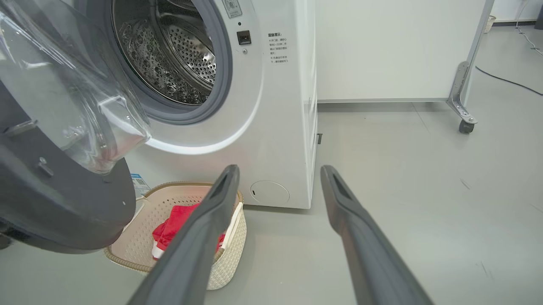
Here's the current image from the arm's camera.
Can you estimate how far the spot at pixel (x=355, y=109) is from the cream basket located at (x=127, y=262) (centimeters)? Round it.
110 centimeters
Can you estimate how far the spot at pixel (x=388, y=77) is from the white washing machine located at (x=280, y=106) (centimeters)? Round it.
73 centimeters
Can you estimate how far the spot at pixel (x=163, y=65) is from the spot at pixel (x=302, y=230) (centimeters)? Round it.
73 centimeters
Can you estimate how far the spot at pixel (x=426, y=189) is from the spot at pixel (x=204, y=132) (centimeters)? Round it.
66 centimeters
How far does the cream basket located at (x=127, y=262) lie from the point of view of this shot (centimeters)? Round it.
41 centimeters
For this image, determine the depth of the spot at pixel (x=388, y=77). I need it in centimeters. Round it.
88 centimeters
